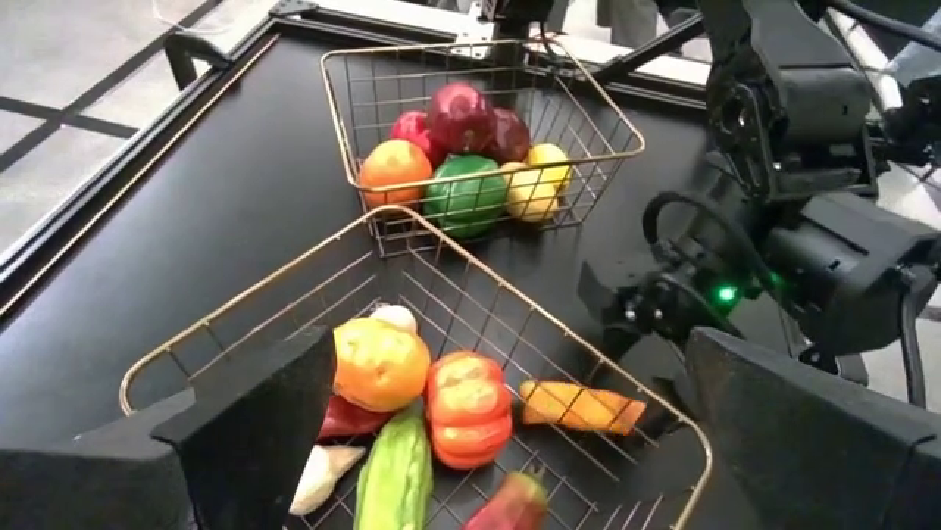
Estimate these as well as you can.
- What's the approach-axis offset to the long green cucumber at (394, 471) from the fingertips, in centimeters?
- Looks like 15.9 cm.
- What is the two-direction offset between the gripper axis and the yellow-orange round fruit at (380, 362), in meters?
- The in-plane displacement from the gripper axis to the yellow-orange round fruit at (380, 362) amounts to 0.075 m left and 0.116 m down.
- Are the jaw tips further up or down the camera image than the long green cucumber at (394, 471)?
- In the camera image, the jaw tips appear further up.
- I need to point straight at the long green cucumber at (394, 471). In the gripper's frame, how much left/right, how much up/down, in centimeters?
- Aligning the claw with the long green cucumber at (394, 471) in the tool frame takes 6.4 cm left and 18.3 cm down.
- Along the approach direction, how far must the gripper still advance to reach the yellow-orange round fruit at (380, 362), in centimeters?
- 18.8 cm forward.
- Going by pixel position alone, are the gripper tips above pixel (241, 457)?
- Yes.
